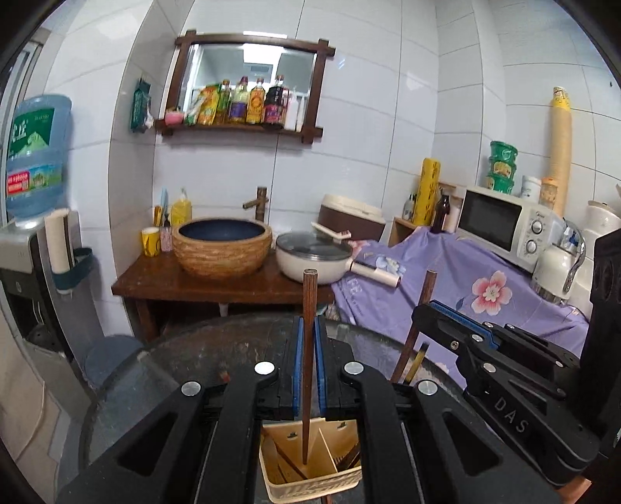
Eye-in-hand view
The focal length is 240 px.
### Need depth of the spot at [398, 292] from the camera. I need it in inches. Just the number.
31.2

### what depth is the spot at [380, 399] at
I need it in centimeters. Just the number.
6.1

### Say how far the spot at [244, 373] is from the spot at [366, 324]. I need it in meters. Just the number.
0.750

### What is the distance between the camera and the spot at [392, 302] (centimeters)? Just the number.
78.8

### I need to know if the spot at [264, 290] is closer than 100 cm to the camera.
Yes

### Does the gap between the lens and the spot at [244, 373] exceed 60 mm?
Yes

